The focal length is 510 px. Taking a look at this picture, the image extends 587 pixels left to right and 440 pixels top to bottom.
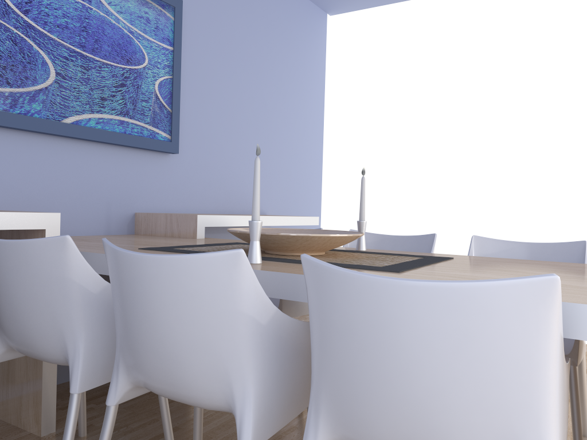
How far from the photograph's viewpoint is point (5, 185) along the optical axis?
2.21 metres

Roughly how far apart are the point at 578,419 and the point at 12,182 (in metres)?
2.40

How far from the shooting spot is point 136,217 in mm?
2824

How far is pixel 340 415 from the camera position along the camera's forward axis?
0.94 meters

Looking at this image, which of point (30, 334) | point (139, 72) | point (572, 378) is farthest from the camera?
point (139, 72)

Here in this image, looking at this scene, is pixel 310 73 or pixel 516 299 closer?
pixel 516 299

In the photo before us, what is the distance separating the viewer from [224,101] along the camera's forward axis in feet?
11.3

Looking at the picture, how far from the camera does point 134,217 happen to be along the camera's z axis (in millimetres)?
2831

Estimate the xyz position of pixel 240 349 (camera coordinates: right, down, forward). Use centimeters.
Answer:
(-11, 28, 108)

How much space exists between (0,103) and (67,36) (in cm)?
48

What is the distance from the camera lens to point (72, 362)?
1.38 m

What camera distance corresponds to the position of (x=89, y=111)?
2.48 meters

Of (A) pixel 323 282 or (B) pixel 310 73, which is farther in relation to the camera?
(B) pixel 310 73

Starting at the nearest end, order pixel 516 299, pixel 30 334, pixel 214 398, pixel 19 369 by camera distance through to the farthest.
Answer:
pixel 516 299
pixel 214 398
pixel 30 334
pixel 19 369

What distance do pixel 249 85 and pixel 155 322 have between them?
2838 mm

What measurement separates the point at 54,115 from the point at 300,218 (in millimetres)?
1681

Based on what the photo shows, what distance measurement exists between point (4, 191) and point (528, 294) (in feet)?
7.16

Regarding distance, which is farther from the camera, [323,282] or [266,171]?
[266,171]

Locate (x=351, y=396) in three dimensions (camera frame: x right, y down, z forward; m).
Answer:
(0.10, 0.31, 0.91)

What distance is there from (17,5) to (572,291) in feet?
7.64

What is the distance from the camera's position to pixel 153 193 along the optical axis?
2.94 m

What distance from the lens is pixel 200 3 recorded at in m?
3.23

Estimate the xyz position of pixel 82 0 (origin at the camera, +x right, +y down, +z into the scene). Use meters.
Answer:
(-1.01, -1.05, 2.43)
